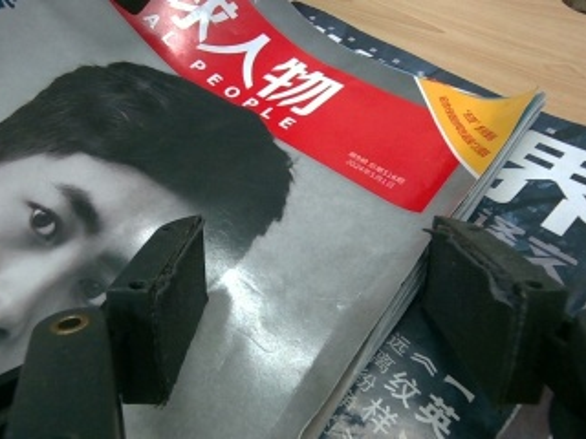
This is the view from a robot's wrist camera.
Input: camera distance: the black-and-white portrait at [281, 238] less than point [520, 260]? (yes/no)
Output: No.
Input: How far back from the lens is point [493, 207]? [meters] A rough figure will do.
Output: I'd say 0.11m.
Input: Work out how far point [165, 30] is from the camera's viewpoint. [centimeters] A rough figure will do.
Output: Close to 17cm.
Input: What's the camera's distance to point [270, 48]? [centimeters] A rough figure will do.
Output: It's 17cm away.
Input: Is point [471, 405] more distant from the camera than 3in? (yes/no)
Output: Yes.
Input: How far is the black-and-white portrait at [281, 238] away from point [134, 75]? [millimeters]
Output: They're about 108mm apart.
